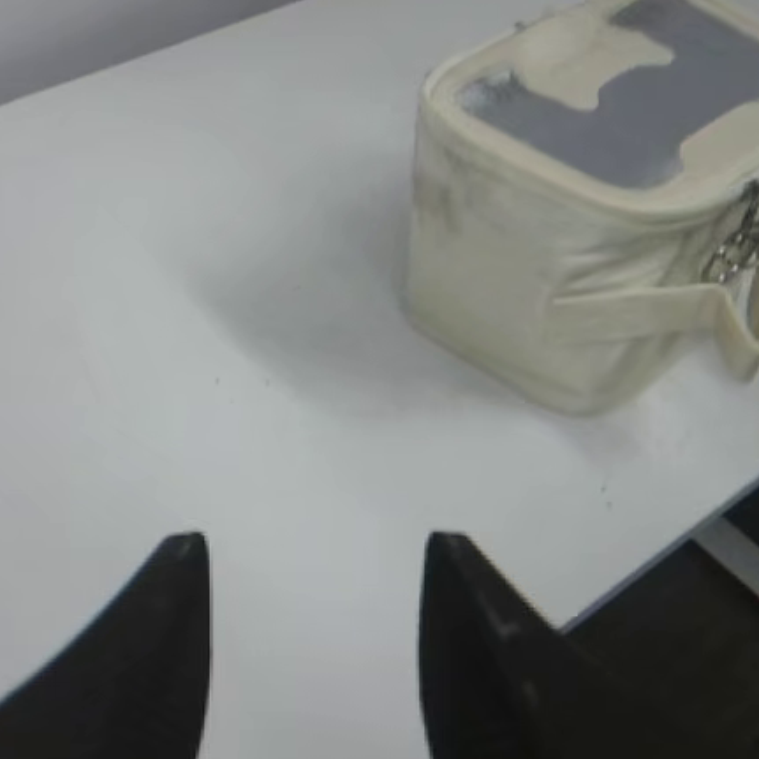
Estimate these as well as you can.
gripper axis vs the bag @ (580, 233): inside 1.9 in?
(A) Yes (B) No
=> (B)
